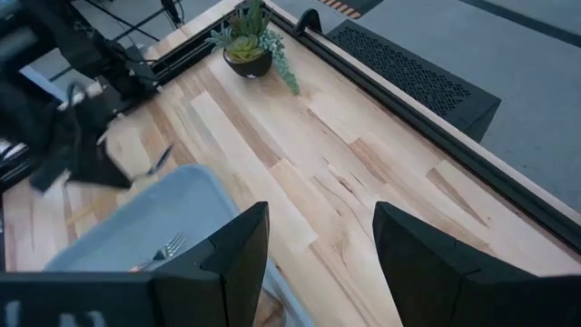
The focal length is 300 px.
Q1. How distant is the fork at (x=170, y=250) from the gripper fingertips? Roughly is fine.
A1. 44 centimetres.

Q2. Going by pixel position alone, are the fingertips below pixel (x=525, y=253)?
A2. No.

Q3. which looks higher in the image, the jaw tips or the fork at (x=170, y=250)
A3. The jaw tips.

